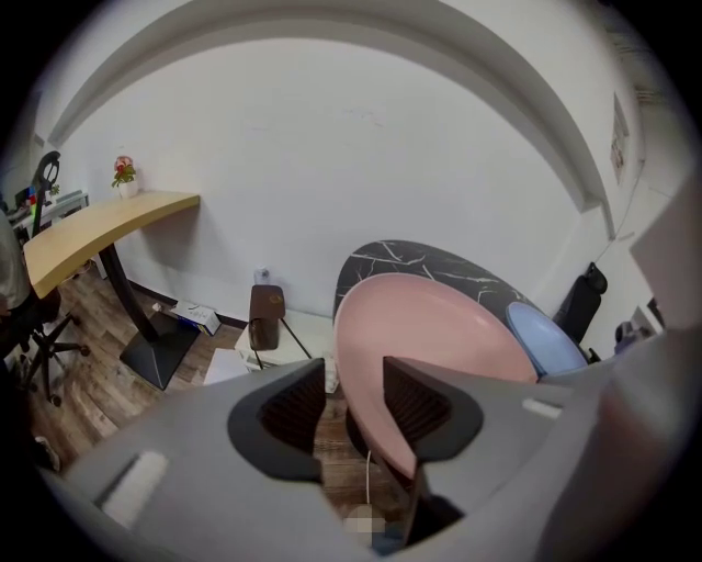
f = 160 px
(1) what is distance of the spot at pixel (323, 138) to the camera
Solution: The spot at pixel (323, 138) sits about 40.0 cm away.
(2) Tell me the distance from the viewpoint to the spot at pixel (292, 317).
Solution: It's about 66.1 cm away.
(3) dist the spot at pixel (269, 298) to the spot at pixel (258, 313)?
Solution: They're about 7.1 cm apart.
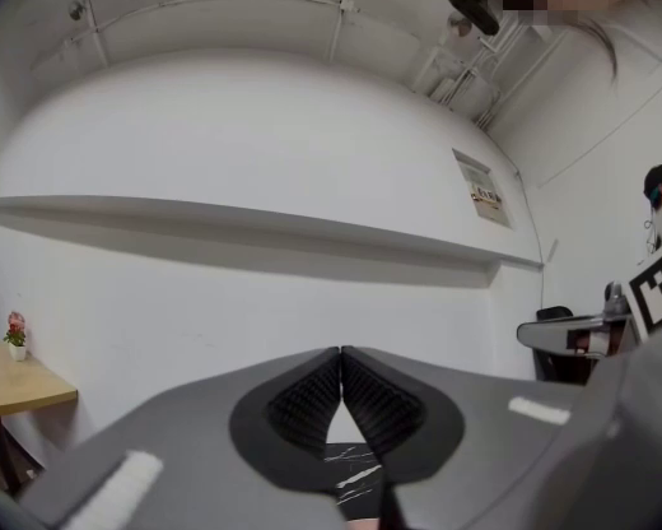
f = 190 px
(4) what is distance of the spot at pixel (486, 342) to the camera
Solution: The spot at pixel (486, 342) sits about 80.1 cm away.
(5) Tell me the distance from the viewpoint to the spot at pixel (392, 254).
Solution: It's about 81.7 cm away.
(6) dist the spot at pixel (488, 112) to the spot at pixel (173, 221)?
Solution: They're about 262.2 cm apart.
